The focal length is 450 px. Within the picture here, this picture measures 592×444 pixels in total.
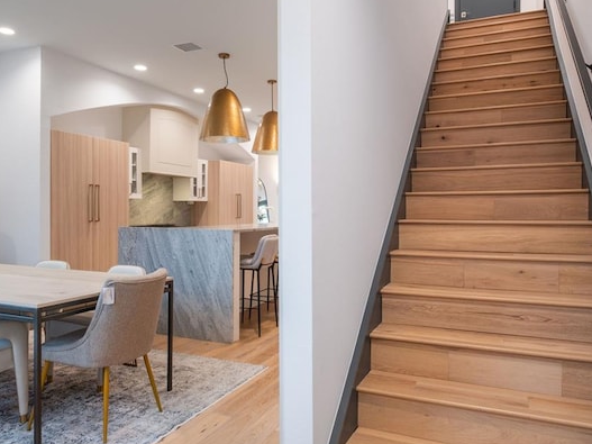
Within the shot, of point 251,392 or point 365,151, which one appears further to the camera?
point 251,392

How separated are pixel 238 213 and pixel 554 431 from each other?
645 centimetres

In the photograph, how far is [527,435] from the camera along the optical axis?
5.89 feet

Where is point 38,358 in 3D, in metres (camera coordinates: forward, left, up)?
(2.19, 1.22, -0.64)

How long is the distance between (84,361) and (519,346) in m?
2.09

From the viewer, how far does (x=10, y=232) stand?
4.65 m

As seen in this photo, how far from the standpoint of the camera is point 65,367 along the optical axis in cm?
343

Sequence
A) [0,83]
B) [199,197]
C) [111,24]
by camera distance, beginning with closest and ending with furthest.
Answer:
[111,24] → [0,83] → [199,197]

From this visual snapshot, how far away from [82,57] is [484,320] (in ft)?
15.4

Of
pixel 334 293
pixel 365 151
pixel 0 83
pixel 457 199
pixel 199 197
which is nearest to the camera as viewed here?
pixel 334 293

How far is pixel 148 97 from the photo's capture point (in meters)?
5.84

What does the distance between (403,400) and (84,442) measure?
1.61m

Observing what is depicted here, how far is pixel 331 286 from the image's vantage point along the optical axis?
6.01 feet

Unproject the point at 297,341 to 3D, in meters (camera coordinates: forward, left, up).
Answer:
(1.66, 0.00, -0.43)

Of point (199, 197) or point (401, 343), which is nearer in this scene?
point (401, 343)

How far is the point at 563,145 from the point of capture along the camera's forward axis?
9.73 feet

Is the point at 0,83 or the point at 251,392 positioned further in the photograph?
the point at 0,83

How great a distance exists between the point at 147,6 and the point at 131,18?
1.03 feet

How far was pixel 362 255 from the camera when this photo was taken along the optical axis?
7.27 feet

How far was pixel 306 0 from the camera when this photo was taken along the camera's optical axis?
63.3 inches

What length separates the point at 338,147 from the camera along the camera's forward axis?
187 centimetres

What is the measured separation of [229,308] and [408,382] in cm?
223

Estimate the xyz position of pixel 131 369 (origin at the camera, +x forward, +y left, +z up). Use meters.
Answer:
(3.36, 1.19, -1.07)
